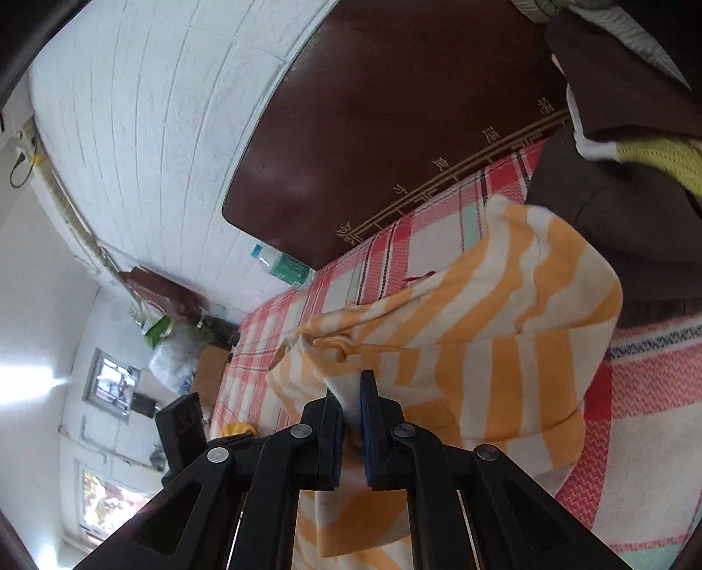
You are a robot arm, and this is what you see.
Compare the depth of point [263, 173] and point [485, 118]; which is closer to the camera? point [485, 118]
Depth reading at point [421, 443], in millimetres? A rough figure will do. 70mm
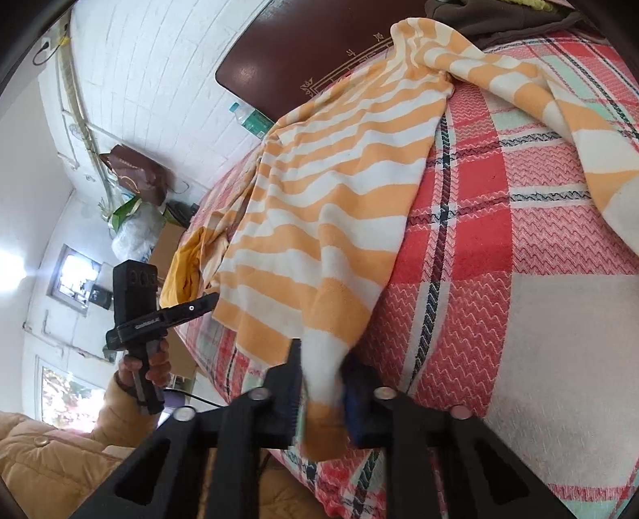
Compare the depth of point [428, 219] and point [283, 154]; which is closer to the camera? point [428, 219]
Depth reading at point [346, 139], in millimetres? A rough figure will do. 248mm
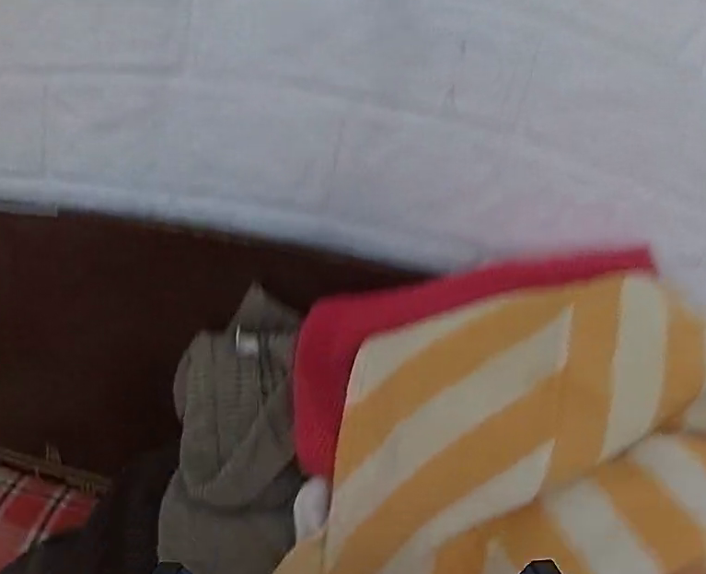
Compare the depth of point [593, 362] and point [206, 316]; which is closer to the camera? point [593, 362]
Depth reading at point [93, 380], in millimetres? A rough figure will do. 374mm
